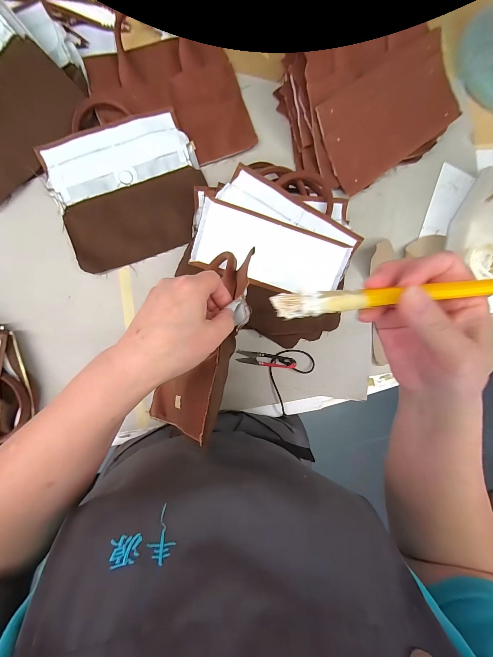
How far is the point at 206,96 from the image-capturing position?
451 millimetres

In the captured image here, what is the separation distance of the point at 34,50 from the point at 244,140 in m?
0.337

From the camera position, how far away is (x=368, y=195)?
489 mm

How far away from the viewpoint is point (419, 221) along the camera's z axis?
0.498 meters

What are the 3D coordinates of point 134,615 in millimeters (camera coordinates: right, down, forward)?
(-57, 146, 132)

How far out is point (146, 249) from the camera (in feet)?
1.503

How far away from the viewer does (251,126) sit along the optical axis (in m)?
0.463

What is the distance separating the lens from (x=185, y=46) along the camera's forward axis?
44.4 centimetres

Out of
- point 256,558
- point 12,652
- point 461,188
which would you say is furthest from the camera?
point 461,188

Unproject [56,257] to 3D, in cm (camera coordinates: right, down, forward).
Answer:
(-32.0, -12.0, 43.4)

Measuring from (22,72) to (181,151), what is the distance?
256 mm

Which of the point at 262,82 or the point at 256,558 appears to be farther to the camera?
the point at 262,82

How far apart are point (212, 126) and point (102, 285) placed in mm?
338

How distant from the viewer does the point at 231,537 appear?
0.585 ft

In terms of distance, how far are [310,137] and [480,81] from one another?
1.168 feet

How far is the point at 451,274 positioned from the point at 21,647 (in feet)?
1.012

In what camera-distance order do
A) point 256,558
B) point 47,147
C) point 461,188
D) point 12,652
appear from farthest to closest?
point 461,188 → point 47,147 → point 256,558 → point 12,652

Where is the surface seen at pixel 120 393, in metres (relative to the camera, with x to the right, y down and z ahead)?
(-0.091, 0.047, 0.187)

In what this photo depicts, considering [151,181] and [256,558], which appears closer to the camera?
[256,558]

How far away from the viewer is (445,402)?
0.663ft

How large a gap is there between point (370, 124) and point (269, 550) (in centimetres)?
61.0

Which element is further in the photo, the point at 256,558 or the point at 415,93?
the point at 415,93

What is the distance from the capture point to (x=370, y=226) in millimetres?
495
